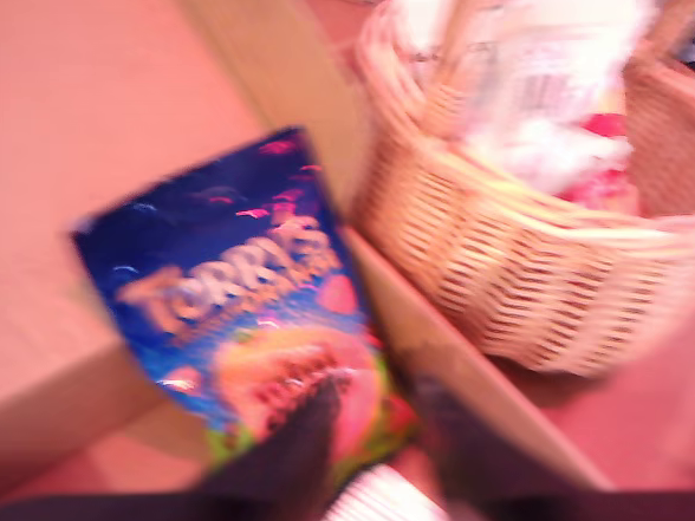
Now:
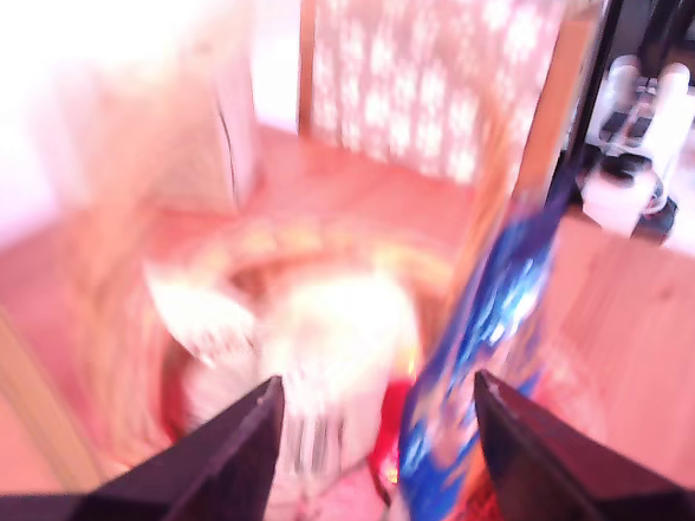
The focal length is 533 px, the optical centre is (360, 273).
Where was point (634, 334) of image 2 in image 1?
out of view
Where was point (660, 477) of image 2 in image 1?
on the gripper
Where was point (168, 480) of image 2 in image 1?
on the gripper
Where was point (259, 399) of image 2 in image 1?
on the gripper
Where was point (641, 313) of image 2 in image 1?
out of view
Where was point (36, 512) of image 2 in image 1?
on the gripper
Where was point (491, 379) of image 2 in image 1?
on the gripper
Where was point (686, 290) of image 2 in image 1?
out of view
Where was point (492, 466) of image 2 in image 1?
on the gripper
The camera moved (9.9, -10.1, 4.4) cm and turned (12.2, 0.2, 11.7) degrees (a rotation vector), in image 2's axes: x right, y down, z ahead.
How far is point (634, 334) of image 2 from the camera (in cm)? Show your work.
Same point in image 1: out of view, so can't triangulate
Depth by eye ≈ 42.8 cm
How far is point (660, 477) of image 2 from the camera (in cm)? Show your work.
Same point in image 1: it moves with the camera, so can't triangulate
Depth by eye ≈ 8.2 cm
